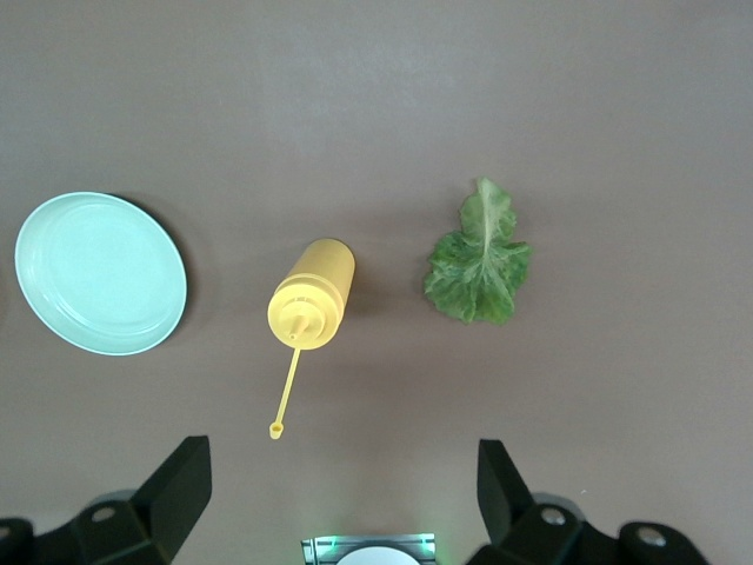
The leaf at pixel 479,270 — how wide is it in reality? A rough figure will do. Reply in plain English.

My estimate is 11 cm.

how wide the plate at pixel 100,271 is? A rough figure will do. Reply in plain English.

Approximately 20 cm.

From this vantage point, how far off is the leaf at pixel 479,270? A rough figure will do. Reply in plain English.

Around 52 cm.

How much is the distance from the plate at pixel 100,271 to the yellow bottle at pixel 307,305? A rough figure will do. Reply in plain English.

About 33 cm.

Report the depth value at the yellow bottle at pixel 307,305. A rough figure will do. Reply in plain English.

Approximately 38 cm.

